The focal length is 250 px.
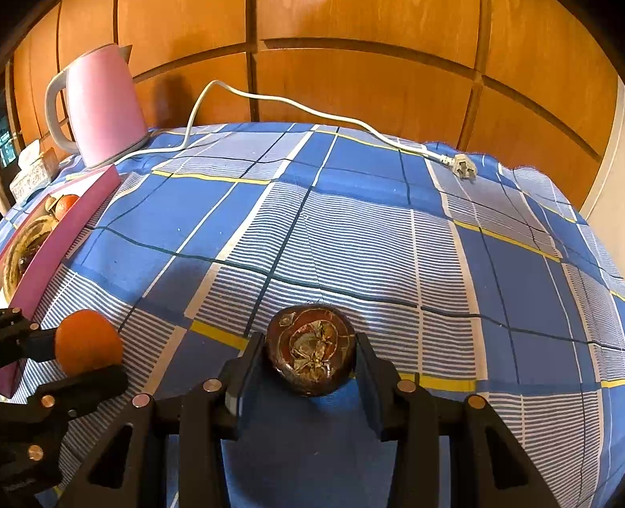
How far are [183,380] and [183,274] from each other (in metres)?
0.074

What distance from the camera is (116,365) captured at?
3.15 inches

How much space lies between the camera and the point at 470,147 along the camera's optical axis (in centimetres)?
34.9

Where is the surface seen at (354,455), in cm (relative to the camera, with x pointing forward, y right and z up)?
(7.8, 1.9, -8.6)

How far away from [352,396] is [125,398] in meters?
0.119

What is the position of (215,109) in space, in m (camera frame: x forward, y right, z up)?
(0.408, -0.192, 0.296)

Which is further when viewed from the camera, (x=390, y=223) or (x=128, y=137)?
(x=128, y=137)

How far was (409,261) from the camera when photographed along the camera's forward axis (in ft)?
0.542

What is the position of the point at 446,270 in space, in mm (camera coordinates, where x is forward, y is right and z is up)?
(160, 98, -10)

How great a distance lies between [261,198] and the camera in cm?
21.3

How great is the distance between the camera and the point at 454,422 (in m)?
0.057

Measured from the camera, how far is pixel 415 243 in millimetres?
180

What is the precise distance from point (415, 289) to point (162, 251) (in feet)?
0.601

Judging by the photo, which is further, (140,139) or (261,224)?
(140,139)

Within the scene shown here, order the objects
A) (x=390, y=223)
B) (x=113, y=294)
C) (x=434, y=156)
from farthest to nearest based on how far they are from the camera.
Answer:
(x=434, y=156), (x=390, y=223), (x=113, y=294)

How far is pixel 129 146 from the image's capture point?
12.45 inches

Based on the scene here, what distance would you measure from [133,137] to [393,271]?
46.5 cm

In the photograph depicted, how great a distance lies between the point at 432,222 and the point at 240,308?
6.86 inches

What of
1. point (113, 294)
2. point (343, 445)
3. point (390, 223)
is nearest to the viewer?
point (343, 445)

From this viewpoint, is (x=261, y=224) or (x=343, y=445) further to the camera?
(x=261, y=224)

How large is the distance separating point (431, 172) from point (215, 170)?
0.871 feet

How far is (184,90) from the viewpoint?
1.246 ft

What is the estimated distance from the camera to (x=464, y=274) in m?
0.158
